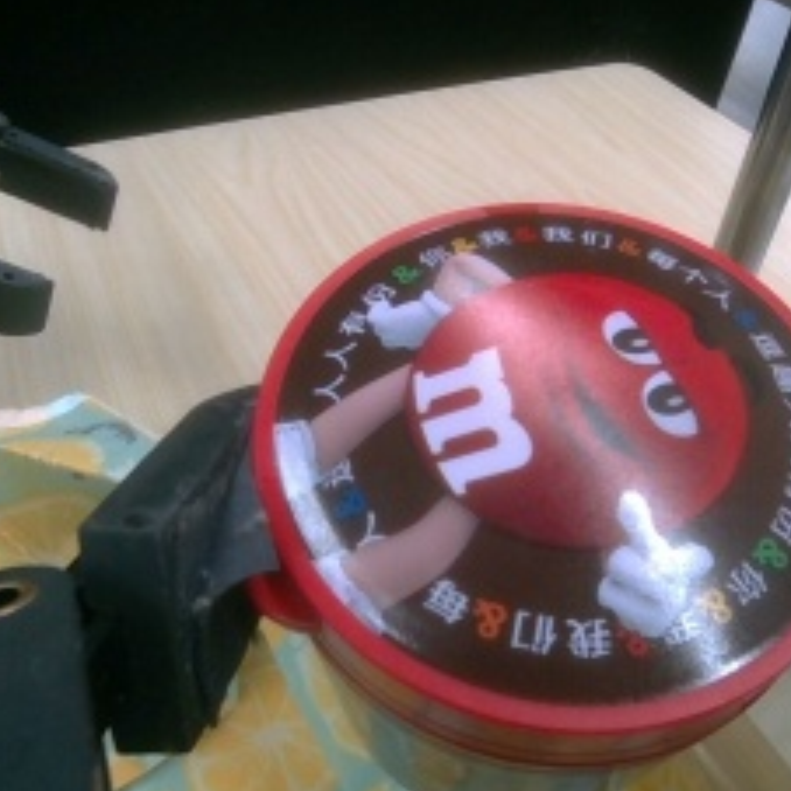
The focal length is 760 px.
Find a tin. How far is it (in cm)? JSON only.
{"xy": [551, 484], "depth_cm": 7.5}
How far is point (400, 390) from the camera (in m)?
0.08
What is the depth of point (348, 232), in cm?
42.5
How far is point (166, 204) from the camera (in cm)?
42.9
